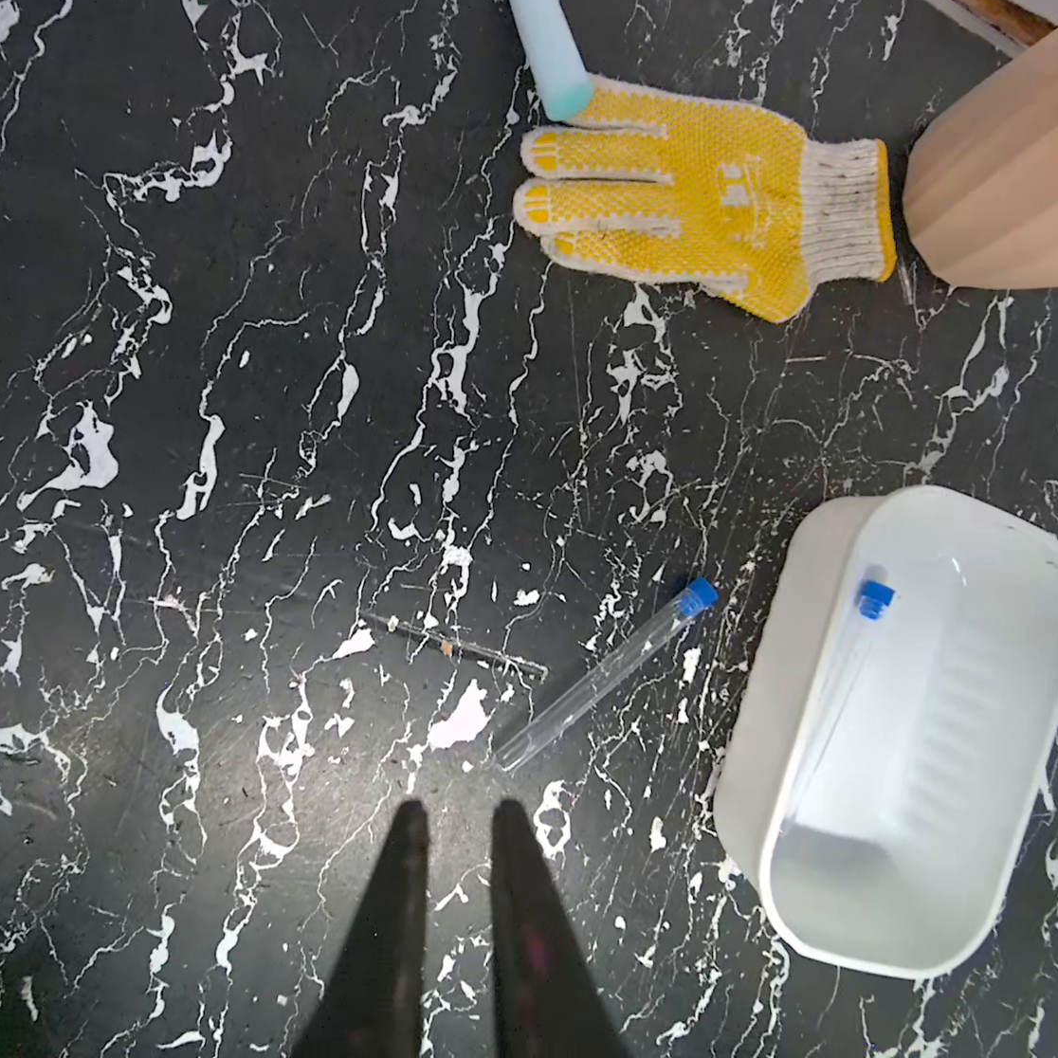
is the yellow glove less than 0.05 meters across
No

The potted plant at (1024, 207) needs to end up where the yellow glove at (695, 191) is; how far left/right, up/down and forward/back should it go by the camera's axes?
Left 0.154 meters, up 0.022 meters, forward 0.034 meters

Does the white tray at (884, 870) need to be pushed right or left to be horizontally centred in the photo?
Left

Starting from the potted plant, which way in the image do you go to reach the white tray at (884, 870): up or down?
Down

